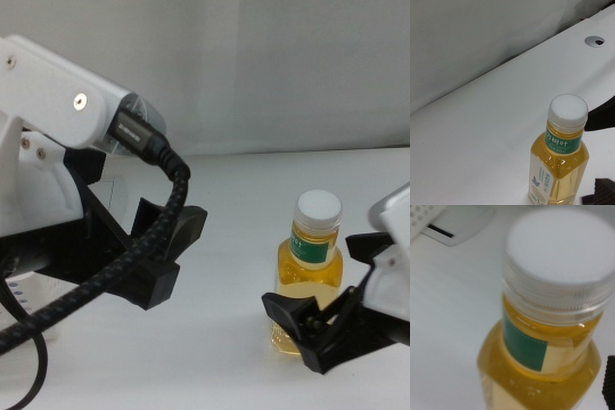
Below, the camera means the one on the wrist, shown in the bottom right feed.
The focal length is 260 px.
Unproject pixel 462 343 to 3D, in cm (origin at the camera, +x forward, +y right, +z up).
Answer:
(28.5, -5.6, -4.1)

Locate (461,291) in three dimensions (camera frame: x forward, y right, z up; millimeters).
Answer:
(329, -67, 20)

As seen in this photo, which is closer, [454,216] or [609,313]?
[609,313]

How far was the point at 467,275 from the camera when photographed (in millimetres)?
344

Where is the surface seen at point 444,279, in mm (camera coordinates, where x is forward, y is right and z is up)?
(340, -91, 38)

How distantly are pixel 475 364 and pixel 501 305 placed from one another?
0.274 ft

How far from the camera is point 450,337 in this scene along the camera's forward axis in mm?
289

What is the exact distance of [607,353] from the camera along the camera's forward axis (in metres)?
0.285

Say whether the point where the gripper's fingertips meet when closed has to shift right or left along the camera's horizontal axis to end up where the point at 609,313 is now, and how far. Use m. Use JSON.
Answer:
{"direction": "right", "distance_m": 0.119}

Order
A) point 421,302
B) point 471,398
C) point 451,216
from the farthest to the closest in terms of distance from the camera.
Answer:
point 451,216
point 421,302
point 471,398

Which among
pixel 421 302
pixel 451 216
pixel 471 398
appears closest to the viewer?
pixel 471 398

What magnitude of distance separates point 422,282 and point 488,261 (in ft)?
0.314

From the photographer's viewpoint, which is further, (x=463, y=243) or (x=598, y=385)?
(x=463, y=243)

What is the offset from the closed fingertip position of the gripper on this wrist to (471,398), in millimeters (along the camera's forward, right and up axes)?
(131, -35, -56)

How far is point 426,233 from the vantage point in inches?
15.16

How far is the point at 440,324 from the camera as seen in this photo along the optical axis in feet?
0.981

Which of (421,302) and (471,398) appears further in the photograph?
(421,302)

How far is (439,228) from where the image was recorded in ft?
1.293

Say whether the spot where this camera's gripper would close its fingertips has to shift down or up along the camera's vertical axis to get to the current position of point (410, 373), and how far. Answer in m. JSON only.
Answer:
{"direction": "down", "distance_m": 0.037}

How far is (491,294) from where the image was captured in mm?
326

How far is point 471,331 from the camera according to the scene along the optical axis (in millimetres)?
295

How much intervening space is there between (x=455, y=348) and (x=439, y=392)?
0.050 m

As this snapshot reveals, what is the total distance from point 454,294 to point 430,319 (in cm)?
4.5

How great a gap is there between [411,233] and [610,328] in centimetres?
29.6

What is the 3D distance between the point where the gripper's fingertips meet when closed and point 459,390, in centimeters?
15.1

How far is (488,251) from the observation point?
37.0 cm

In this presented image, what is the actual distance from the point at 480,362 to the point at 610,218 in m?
0.294
